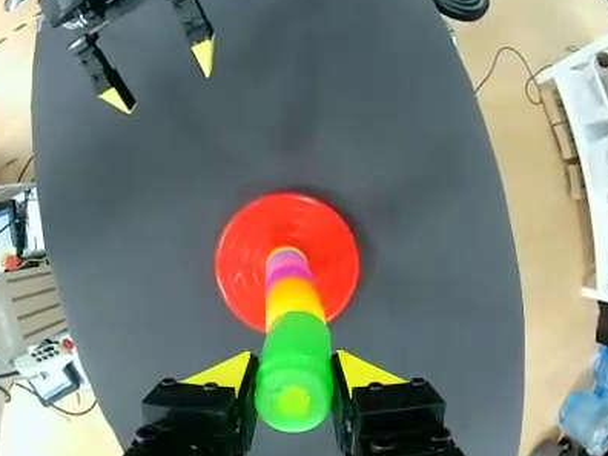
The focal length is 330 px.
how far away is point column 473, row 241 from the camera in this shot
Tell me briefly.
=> I'd estimate 399 mm.
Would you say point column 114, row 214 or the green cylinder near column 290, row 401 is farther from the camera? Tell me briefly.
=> Point column 114, row 214, I'd say.
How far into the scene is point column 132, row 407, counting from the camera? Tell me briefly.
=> Its depth is about 381 mm.
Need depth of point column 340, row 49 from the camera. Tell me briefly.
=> I'd estimate 392 mm.
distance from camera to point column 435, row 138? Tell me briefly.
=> Approximately 397 mm.
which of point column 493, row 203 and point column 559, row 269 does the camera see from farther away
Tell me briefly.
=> The farther one is point column 559, row 269.
